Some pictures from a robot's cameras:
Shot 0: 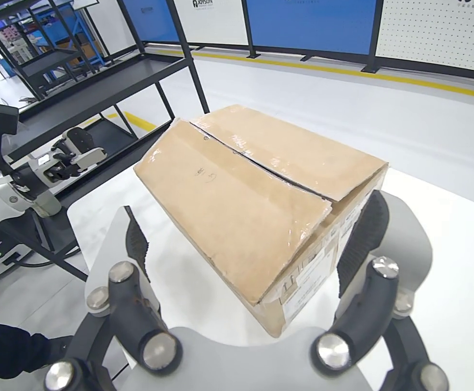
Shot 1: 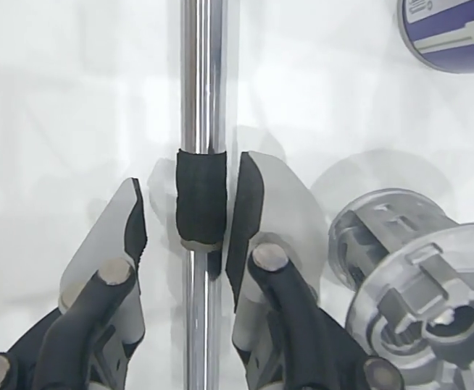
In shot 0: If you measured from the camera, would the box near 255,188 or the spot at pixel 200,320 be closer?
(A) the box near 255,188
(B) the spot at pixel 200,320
(A) the box near 255,188

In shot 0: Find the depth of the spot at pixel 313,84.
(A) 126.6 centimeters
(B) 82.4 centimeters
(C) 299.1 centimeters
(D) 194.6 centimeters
(D) 194.6 centimeters

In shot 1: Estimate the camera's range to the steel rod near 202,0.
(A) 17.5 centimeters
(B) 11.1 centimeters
(B) 11.1 centimeters

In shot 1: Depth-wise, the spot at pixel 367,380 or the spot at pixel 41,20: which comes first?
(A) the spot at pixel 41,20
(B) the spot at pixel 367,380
(B) the spot at pixel 367,380

